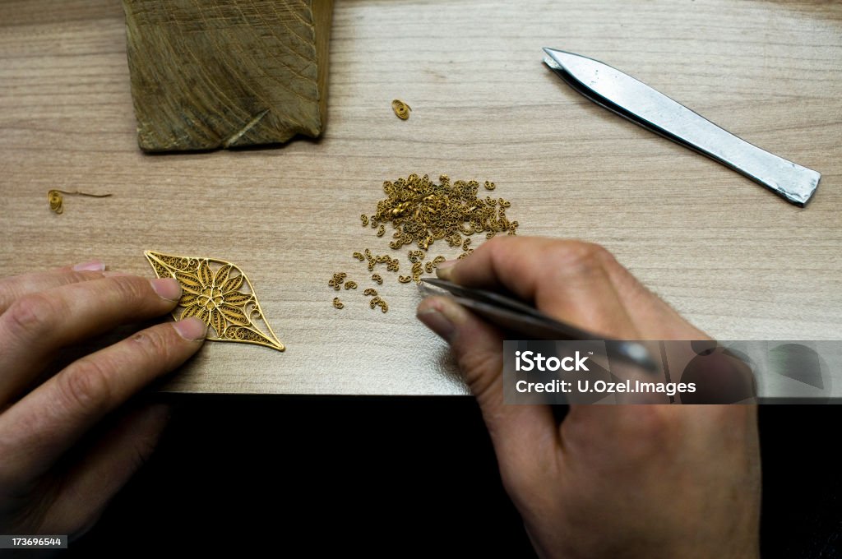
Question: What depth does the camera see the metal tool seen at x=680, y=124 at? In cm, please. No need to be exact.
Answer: 30 centimeters.

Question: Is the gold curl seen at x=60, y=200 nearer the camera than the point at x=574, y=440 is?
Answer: no

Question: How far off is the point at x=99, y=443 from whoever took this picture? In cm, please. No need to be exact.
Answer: I'd say 29 centimeters.

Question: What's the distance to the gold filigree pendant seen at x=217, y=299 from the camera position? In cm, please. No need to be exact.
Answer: I'd say 29 centimeters.

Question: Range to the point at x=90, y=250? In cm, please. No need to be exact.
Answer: It's about 30 centimeters away.

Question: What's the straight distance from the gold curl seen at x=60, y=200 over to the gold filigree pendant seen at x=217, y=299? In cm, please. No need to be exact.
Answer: roughly 9 centimeters

